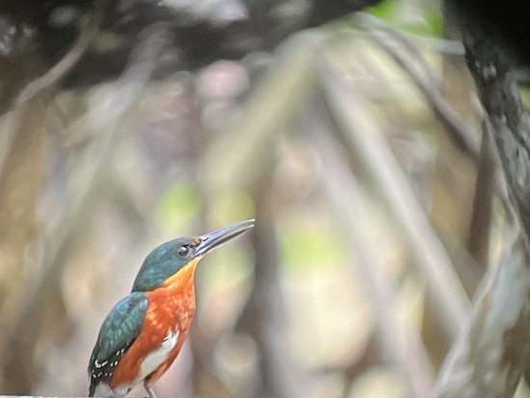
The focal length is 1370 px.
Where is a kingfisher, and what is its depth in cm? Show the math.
Position in the image: (152, 318)
Endpoints: (103, 394), (242, 220)
Span in pixels = sqrt((242 - 103)**2 + (394 - 220)**2) = 223 px
Physical span ~ 11.5 cm
Distance from the camera = focal length * physical span / span in pixels = 1370 * 11.5 / 223 = 70.7 cm
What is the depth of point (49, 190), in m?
0.706
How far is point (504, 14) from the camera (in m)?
0.713
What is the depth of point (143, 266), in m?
0.709
